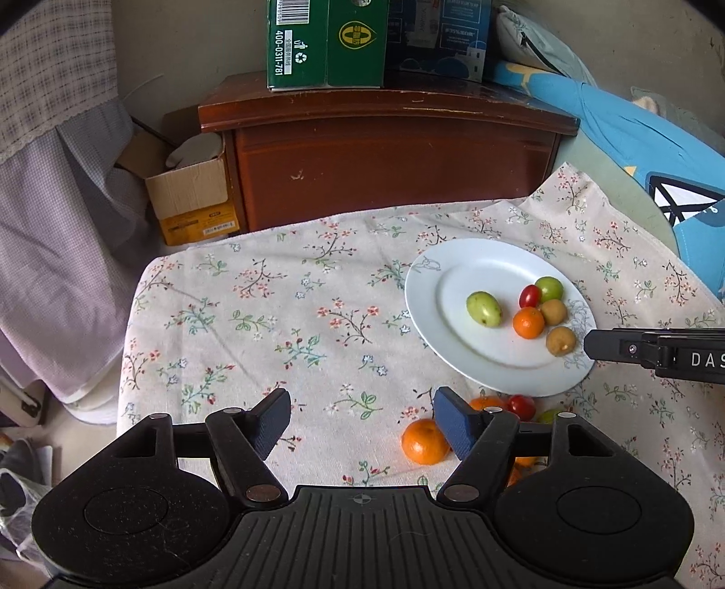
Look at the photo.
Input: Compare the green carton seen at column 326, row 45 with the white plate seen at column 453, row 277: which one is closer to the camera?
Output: The green carton.
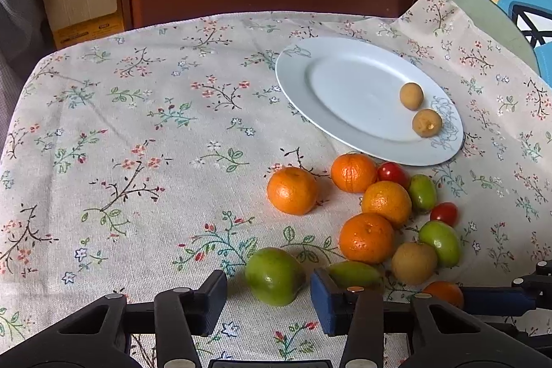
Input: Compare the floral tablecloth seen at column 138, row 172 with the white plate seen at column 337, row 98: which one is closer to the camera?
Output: The floral tablecloth.
